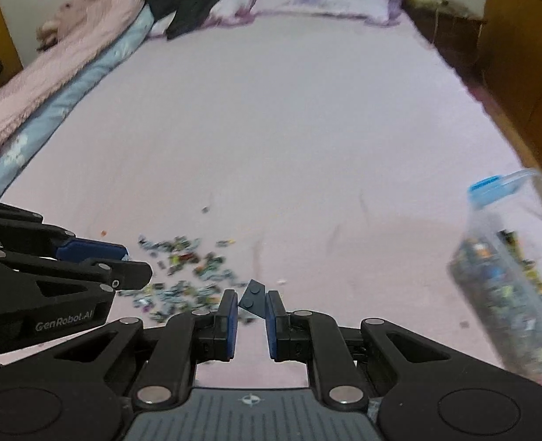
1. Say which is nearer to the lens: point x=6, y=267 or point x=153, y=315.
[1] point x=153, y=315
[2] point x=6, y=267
[2] point x=6, y=267
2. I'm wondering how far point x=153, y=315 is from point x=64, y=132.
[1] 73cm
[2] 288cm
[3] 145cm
[1] 73cm
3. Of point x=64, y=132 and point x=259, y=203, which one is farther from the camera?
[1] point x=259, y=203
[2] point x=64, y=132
[2] point x=64, y=132
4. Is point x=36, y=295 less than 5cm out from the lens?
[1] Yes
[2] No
[2] No
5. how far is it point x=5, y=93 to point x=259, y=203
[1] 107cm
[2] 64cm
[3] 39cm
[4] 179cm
[1] 107cm
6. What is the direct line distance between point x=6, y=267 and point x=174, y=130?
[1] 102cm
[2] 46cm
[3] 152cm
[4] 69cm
[4] 69cm
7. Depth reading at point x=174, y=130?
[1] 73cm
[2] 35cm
[1] 73cm
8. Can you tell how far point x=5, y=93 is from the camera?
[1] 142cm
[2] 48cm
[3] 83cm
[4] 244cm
[3] 83cm
